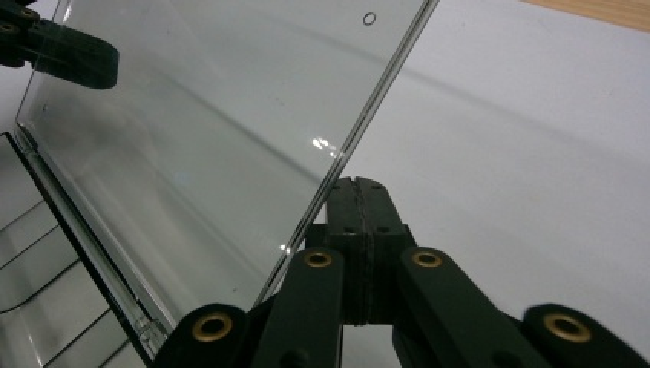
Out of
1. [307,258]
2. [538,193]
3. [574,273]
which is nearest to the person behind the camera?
[307,258]

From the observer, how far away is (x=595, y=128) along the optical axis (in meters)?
0.167

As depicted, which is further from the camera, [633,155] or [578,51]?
[578,51]

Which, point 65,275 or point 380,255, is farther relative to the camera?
point 65,275

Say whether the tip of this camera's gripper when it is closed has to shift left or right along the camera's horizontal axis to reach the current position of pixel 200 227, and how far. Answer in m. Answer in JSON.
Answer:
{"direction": "left", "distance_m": 0.073}

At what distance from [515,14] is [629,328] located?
20.1 centimetres

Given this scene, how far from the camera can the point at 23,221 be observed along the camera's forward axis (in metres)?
0.193

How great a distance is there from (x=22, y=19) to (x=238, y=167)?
14.1 centimetres

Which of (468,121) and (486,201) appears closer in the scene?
(486,201)

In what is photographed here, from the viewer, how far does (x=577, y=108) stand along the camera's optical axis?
0.176 meters

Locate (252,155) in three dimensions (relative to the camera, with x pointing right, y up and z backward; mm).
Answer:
(-42, 17, -194)

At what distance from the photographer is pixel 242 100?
0.223 meters

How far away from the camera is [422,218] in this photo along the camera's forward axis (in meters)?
0.155

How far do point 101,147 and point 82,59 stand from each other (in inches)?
2.53

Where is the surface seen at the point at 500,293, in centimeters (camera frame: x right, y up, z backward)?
(7.1, -4.3, -13.2)

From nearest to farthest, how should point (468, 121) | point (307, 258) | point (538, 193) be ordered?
1. point (307, 258)
2. point (538, 193)
3. point (468, 121)

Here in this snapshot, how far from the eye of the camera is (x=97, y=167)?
20.9 centimetres

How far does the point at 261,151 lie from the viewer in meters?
0.195

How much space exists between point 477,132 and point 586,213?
0.202 feet

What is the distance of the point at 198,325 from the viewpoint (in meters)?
0.056

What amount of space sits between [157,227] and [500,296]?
16.6 cm

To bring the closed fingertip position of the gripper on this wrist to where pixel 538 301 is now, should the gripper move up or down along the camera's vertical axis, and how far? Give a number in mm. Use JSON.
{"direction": "down", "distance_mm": 37}

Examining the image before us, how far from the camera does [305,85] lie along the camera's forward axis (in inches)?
8.71

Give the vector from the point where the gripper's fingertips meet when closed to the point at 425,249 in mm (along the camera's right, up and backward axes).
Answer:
(14, -6, 37)

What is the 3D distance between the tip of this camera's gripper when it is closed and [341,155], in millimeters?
75

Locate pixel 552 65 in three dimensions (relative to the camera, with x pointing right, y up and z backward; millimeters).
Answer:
(136, 71, -195)
